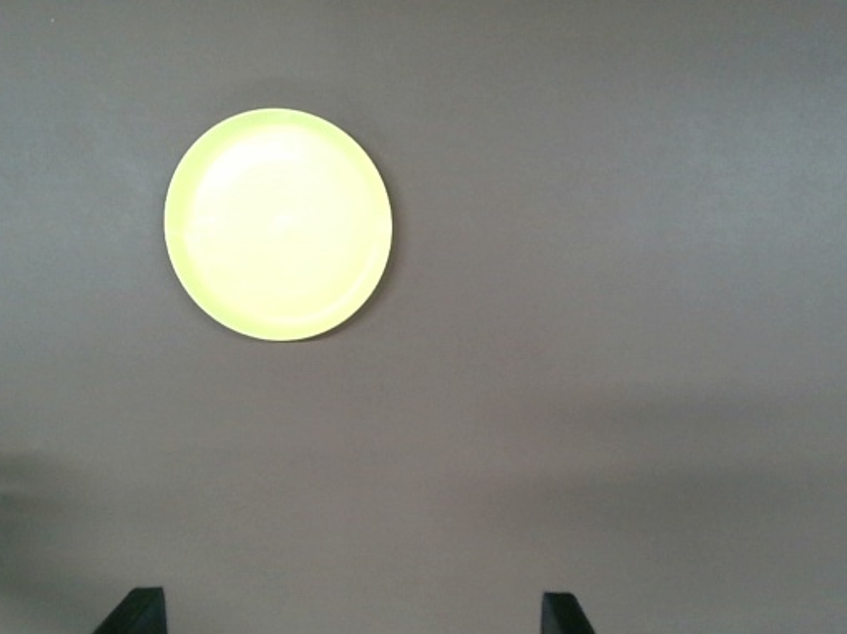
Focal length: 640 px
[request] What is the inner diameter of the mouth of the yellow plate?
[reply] 17 centimetres
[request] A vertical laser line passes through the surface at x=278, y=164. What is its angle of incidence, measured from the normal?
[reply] 3 degrees
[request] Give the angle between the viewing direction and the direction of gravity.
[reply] 4 degrees
